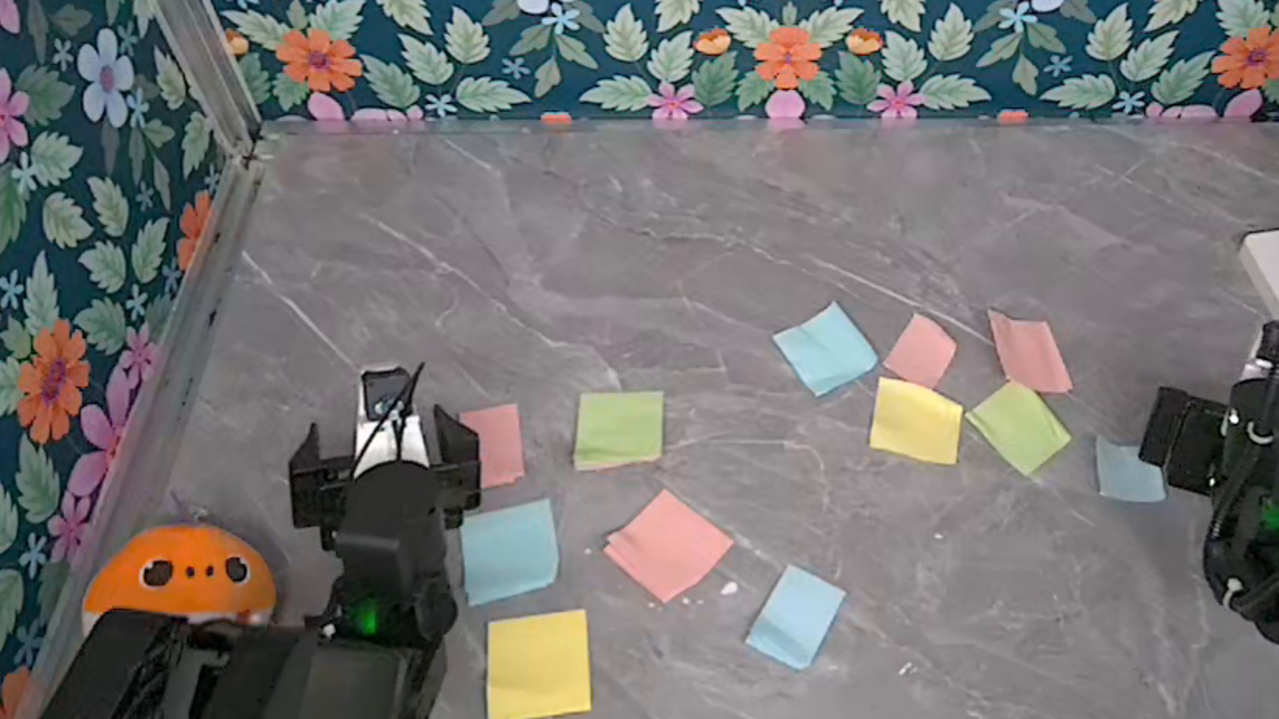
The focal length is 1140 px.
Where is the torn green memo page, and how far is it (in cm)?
(1015, 418), 100.6 cm
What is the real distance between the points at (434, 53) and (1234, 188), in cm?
84.5
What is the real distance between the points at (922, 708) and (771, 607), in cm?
13.4
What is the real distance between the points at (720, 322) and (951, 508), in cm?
27.1
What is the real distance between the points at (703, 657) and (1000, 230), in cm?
51.6
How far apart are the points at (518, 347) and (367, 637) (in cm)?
37.0
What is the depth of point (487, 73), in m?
1.207
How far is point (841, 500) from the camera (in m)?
0.953
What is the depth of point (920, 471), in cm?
97.4
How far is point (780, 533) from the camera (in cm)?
93.6
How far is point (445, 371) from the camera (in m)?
1.039
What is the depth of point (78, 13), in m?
0.990
